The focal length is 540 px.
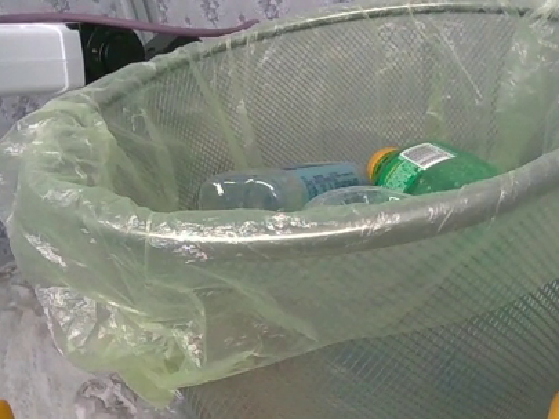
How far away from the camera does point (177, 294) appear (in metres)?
0.167

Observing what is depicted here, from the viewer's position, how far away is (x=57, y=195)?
18.0cm

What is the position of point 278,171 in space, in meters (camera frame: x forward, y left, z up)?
(0.275, 0.001, 0.019)

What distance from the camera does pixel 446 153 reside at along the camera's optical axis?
0.268 m

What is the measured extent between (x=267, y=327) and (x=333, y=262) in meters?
0.036

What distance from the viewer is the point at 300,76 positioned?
370 mm

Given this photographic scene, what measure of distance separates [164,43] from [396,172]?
345 millimetres

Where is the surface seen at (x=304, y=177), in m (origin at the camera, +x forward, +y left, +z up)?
(0.285, -0.013, 0.017)

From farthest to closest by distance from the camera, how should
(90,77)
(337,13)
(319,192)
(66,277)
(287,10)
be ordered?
(287,10) → (90,77) → (337,13) → (319,192) → (66,277)

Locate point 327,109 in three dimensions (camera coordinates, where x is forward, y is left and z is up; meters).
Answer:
(0.381, -0.034, 0.070)

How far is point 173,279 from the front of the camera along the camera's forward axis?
6.41 inches

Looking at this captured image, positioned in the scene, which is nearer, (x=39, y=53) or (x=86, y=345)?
(x=86, y=345)

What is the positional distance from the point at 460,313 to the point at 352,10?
0.245 meters

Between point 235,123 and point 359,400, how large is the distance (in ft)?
0.732

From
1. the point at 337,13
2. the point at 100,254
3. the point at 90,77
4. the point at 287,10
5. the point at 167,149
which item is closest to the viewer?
the point at 100,254

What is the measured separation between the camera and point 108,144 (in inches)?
10.00

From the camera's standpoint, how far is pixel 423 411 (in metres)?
0.201

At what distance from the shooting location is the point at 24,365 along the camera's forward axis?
544mm

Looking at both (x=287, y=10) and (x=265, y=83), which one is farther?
(x=287, y=10)

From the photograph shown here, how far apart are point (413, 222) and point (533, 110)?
0.180 meters

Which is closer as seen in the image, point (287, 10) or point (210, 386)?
point (210, 386)

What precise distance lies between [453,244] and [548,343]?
9.7 centimetres

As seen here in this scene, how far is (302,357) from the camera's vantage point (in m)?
0.180
